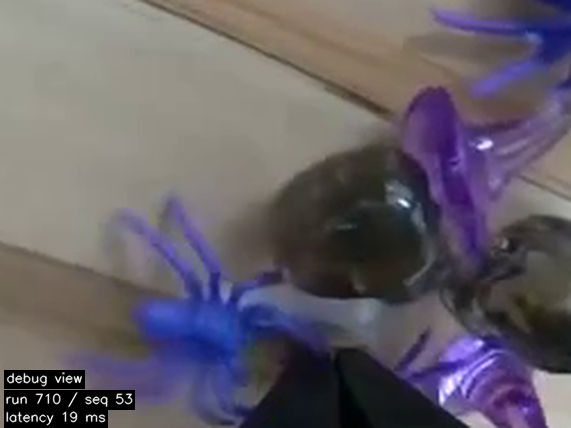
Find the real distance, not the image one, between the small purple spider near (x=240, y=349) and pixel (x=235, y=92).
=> 3.9 centimetres
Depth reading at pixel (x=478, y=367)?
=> 11.1 centimetres
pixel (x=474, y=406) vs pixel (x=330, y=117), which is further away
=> pixel (x=474, y=406)
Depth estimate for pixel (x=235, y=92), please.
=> 9.1 centimetres
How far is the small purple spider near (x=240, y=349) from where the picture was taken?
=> 10.8 centimetres
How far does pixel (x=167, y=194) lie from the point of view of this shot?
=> 9.6 centimetres
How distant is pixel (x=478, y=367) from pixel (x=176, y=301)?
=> 4.7 centimetres
